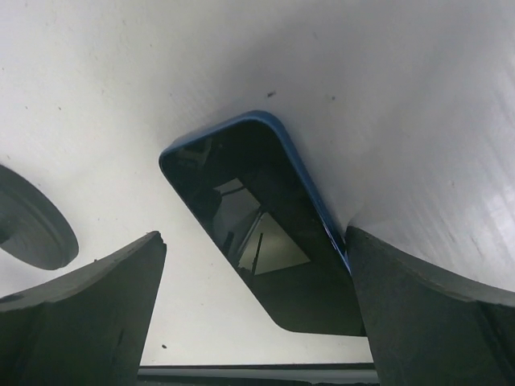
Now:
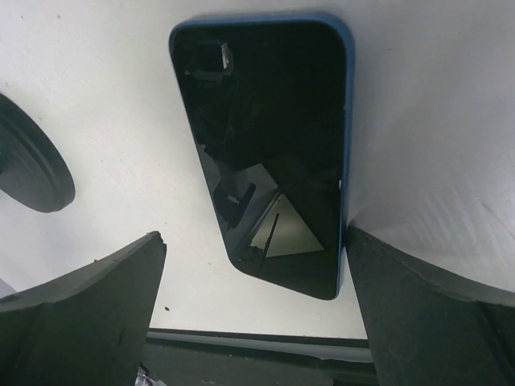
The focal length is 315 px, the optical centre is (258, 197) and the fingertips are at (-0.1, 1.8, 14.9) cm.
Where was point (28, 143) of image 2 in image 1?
[32, 208]
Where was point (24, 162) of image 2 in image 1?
[30, 226]
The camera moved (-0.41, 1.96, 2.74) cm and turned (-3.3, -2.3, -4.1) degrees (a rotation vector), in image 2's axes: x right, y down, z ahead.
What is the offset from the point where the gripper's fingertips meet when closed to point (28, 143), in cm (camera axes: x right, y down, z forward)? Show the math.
Match in image 1: (32, 208)
Lens distortion: small
Corrected for the turn = (32, 208) rotated by (3.3, 2.3, 4.1) degrees = (51, 174)
Shift in y = 174 - 143 = 31 px
Pixels from centre = 174 - 197 = -23 px
Depth = (focal length * move down - pixels from centre * move ahead) / shift = (315 * 1.96 - (-23) * 2.74) / 31 = (617.4 - (-63.02)) / 31 = 680.42 / 31 = 21.9 cm
Right of the camera ~ -16.2 cm
Down from the camera ~ -3.8 cm
From the fingertips = (right, down, depth) - fingertips = (-16.2, -3.8, 21.9) - (-0.1, 1.8, 14.9) = (-16.1, -5.6, 7.0) cm
Between the fingers? no
